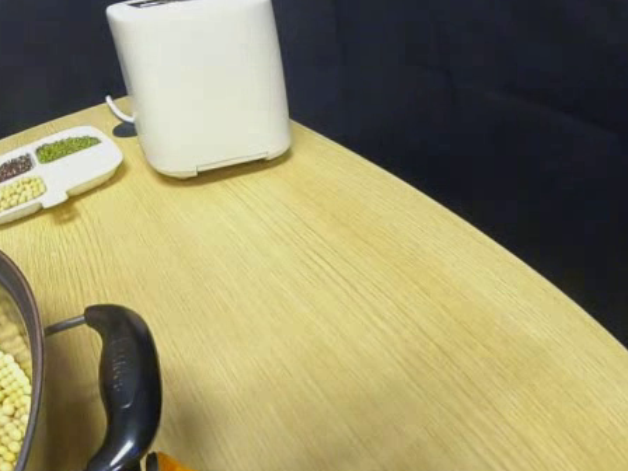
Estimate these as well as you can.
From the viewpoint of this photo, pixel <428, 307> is 9.5 inches away.
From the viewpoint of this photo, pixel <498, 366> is 8.3 inches away.
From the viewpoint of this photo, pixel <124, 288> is 9.7 inches away.
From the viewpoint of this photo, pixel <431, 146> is 29.2 inches away.
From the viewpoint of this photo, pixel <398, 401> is 7.5 inches away.
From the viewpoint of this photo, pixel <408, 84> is 27.7 inches away.
